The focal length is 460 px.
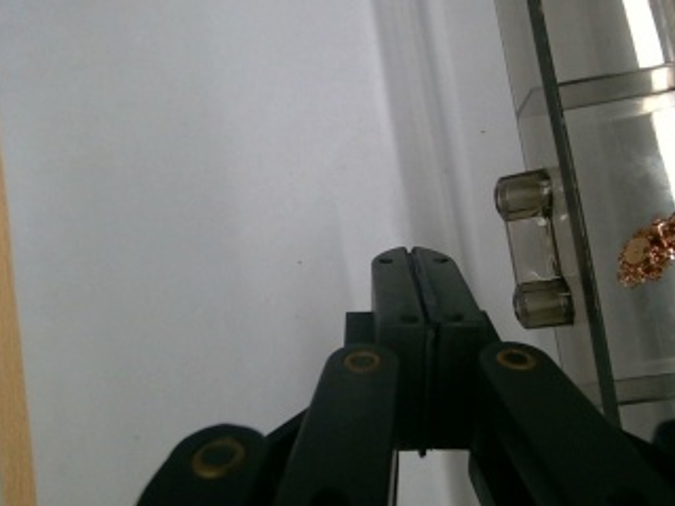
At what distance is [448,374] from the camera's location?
76 millimetres

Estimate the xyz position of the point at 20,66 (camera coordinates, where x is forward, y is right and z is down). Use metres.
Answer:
(0.169, -0.111, -0.066)

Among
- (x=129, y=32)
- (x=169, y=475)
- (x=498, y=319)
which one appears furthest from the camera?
(x=129, y=32)

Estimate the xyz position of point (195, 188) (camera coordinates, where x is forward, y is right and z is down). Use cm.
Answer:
(15.9, -4.8, -2.2)

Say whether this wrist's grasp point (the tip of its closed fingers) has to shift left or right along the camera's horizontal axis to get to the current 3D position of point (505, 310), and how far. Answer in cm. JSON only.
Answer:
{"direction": "right", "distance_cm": 3.7}

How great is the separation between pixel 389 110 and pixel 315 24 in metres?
0.040

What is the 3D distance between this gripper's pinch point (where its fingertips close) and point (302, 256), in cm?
5.1

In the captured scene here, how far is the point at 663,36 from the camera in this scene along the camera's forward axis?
145 millimetres

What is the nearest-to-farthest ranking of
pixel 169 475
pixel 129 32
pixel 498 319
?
pixel 169 475 < pixel 498 319 < pixel 129 32

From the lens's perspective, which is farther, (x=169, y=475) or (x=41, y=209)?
(x=41, y=209)

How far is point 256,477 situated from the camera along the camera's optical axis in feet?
0.173

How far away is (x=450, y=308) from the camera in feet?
0.260

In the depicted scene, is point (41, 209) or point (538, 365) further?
point (41, 209)

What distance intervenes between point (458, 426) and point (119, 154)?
0.144m

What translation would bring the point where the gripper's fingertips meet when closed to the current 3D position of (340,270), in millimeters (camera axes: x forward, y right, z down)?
(41, -16, -1)

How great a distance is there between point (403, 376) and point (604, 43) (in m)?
0.140

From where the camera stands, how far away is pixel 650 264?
140mm

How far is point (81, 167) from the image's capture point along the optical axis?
0.164 metres

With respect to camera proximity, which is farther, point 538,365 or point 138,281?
point 138,281

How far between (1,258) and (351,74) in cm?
15.0

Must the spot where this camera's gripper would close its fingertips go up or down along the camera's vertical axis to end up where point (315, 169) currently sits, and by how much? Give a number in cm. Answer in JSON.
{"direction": "up", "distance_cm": 3.4}

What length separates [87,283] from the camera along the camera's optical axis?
0.161 meters

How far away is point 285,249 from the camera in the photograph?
15.5cm

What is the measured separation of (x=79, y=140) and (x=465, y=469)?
170 millimetres

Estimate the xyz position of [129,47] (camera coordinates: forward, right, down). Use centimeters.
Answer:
(16.5, -7.2, -7.2)

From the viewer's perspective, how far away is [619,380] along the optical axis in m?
0.139

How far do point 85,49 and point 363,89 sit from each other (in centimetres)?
9.9
